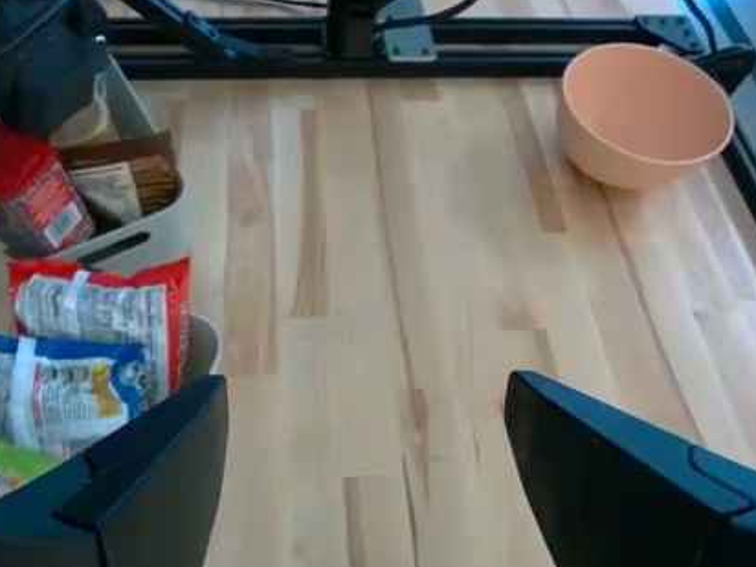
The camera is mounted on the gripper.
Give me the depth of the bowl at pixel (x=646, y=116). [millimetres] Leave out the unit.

569

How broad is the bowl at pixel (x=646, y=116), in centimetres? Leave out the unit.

15.1

